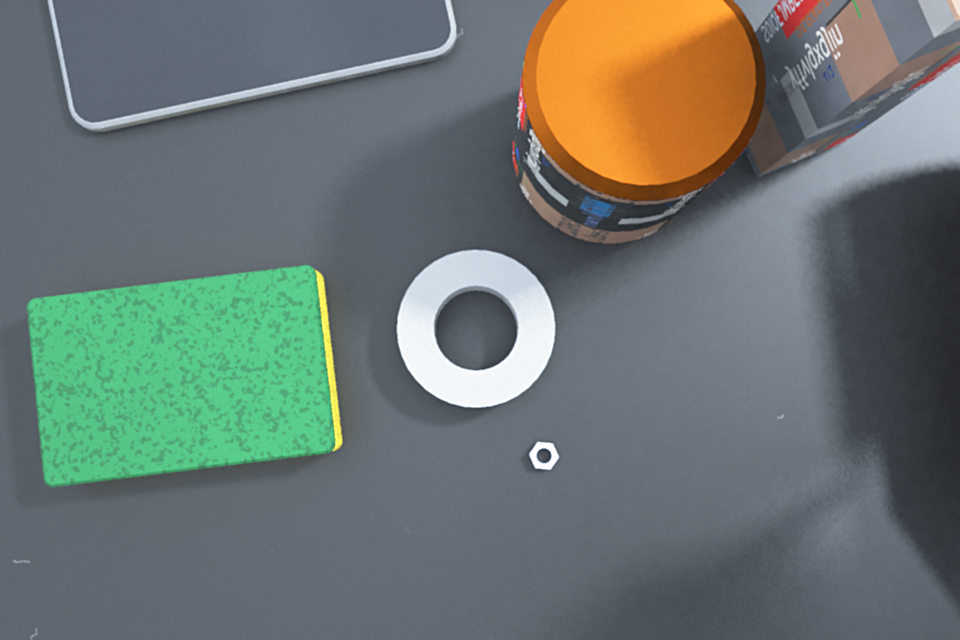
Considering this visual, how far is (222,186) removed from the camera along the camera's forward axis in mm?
460

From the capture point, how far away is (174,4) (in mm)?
456

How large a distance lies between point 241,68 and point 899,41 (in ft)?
0.84

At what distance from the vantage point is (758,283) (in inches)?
18.01

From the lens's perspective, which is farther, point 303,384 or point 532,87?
point 303,384

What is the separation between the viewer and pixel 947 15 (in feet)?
0.89

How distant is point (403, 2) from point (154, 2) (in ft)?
0.32

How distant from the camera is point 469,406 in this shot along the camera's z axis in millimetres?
435

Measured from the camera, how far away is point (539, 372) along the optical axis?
1.431 feet

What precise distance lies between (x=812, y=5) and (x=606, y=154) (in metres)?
0.07

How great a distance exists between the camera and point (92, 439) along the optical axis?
42.9 centimetres

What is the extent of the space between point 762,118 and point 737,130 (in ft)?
0.27

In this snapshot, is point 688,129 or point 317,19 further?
point 317,19

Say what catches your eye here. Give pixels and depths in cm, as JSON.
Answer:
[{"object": "nut", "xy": [548, 463], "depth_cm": 44.8}, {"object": "sponge", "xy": [183, 375], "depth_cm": 43.0}]

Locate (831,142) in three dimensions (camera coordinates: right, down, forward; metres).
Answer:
(0.132, -0.067, 0.440)

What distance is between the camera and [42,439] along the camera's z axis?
429 mm

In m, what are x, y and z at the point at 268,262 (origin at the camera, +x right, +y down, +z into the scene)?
(-0.083, -0.023, 0.458)

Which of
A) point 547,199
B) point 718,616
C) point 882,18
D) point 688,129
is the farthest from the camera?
point 718,616
